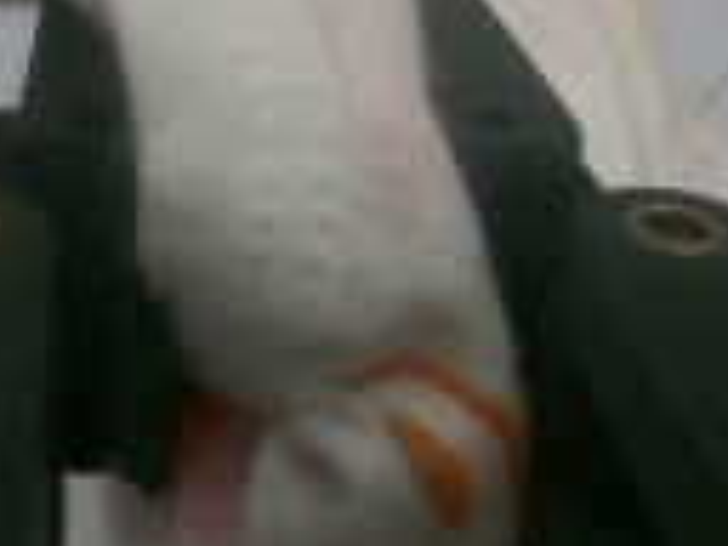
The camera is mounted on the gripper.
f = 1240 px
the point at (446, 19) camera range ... 10.5 cm
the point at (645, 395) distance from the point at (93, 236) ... 3.8 cm
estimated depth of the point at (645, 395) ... 7.3 cm
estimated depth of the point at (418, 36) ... 9.6 cm
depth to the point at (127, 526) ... 9.5 cm
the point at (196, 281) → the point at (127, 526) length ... 2.4 cm
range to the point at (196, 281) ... 8.3 cm
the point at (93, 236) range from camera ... 8.6 cm
